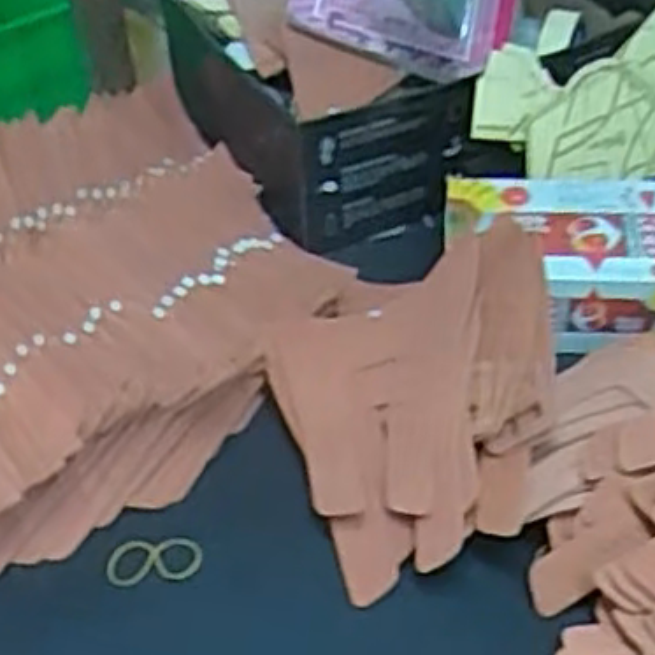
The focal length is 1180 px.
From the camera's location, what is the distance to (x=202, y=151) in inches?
35.72

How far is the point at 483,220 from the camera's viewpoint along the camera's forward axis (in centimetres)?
77.7

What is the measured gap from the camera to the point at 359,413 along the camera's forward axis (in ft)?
2.30

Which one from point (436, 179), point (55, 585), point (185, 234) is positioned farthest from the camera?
point (436, 179)

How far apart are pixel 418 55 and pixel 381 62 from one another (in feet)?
0.10

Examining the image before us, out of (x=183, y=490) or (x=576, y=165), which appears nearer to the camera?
(x=183, y=490)

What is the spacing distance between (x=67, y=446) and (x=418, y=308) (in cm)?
23.2

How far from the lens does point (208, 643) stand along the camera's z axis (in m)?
0.64

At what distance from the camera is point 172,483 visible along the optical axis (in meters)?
0.70

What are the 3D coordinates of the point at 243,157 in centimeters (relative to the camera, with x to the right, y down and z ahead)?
(-6.1, -12.3, 86.9)

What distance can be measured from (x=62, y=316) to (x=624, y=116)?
43.2 centimetres

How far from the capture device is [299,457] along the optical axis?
2.298ft

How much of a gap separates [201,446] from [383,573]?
13.6 centimetres

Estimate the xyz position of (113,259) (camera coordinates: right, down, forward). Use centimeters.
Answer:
(-13.5, -4.3, 75.9)

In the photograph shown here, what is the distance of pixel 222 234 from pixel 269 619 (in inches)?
10.71

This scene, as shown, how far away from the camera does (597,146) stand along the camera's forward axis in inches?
33.98

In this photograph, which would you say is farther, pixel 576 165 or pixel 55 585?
pixel 576 165

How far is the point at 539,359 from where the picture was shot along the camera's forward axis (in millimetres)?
708

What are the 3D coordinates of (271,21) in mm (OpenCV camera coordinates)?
(-42, -230, 909)

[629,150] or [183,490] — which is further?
[629,150]

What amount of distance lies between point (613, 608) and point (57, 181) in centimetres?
46.1

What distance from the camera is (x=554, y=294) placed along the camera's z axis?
74.6 cm

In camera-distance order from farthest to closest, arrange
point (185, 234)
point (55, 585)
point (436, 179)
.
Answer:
point (436, 179) > point (185, 234) > point (55, 585)
